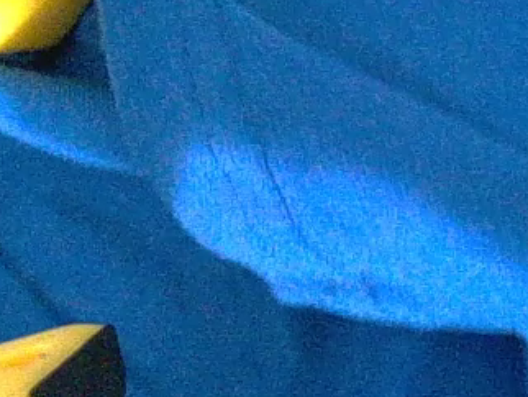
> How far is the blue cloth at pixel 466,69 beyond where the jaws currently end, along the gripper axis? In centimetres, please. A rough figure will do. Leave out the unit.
7
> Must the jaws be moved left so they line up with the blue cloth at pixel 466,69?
No.
